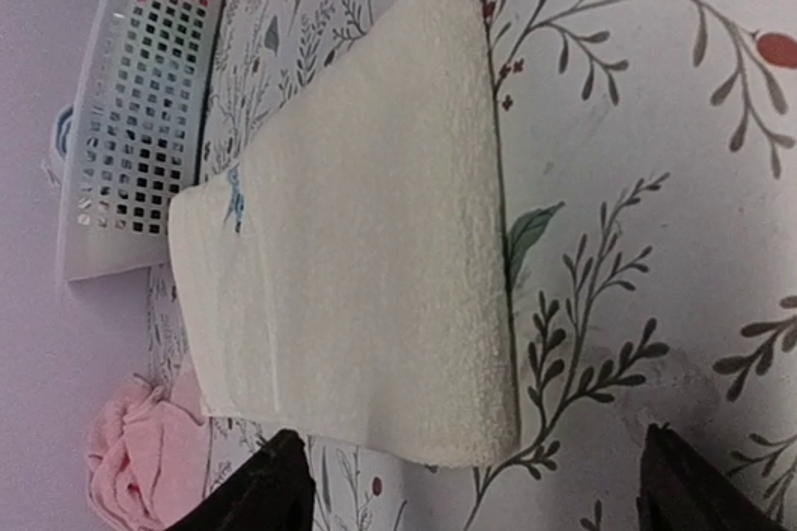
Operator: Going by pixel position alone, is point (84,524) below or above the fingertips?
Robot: below
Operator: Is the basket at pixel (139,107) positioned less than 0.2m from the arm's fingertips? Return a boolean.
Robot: false
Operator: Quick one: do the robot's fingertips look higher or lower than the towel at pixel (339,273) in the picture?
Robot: lower
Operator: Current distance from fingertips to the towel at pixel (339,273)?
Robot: 8.6cm
